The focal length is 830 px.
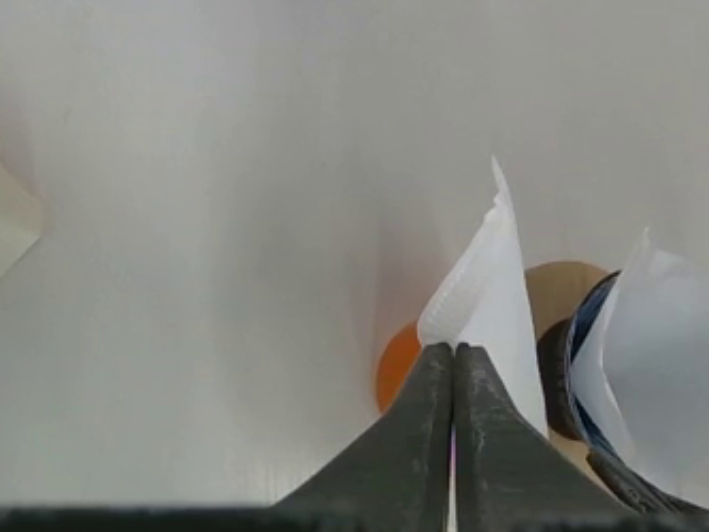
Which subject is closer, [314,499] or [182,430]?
[314,499]

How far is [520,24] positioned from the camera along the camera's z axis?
609 millimetres

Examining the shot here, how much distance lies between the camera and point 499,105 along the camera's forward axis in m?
0.59

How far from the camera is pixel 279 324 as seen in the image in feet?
1.61

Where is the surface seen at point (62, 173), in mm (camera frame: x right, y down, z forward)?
(-152, -49, 460)

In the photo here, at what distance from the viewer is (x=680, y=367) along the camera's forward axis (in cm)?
33.0

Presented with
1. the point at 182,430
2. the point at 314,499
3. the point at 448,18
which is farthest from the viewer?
the point at 448,18

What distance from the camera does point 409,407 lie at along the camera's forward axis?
0.363 feet

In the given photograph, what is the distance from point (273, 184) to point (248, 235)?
36 millimetres

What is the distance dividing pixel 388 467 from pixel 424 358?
4.6 cm

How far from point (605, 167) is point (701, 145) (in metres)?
0.11

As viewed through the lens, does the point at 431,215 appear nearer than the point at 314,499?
No

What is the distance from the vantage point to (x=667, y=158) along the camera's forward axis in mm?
647

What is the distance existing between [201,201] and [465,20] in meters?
0.24

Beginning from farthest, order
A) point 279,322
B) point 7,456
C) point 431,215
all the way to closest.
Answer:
point 431,215 → point 279,322 → point 7,456

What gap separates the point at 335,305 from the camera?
50.8cm

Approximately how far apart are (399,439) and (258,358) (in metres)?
0.39

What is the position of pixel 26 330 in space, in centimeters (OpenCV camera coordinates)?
(-16.2, 3.2, 43.9)

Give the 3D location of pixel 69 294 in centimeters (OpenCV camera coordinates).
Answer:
(-14.5, 1.4, 45.0)

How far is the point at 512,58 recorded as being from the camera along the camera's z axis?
0.60m

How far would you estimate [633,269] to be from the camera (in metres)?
0.33

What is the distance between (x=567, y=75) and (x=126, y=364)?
0.38m
